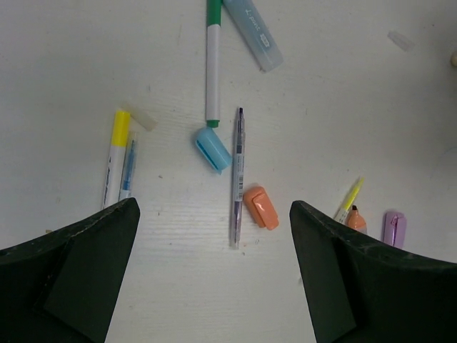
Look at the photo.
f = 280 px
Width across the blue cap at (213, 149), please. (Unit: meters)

0.021 meters.

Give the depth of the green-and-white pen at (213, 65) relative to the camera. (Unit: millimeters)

263 millimeters.

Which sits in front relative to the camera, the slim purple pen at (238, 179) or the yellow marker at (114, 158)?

The yellow marker.

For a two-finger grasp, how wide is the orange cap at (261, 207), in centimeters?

2.4 centimeters.

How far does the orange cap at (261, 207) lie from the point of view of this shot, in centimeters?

28.5 centimeters.

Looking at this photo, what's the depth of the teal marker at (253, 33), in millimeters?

263 millimeters.

